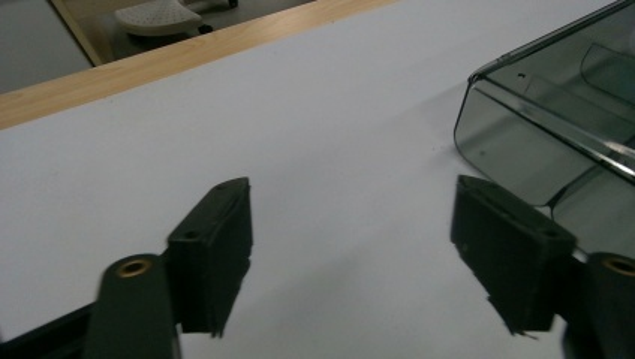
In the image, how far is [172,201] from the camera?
18.1 centimetres

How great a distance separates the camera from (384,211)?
0.169 meters

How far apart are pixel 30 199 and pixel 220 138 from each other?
11.3 centimetres

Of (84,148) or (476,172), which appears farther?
(84,148)

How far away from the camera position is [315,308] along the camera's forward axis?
14.0cm

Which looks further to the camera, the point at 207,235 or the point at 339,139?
the point at 339,139

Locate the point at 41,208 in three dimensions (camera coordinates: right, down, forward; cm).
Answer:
(-15.7, 1.6, 18.3)

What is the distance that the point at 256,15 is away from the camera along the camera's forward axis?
1.609 metres

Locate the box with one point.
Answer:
[526, 142]

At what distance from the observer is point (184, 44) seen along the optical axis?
33.5cm

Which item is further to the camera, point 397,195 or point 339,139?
point 339,139

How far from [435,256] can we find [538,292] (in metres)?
0.083

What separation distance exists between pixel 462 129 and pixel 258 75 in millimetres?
157

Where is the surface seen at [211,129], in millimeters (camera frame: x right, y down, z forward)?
(-71, -34, 218)

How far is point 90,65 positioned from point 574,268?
137.2cm

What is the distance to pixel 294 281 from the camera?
0.486 feet

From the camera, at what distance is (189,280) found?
65mm

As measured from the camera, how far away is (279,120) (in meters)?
0.220
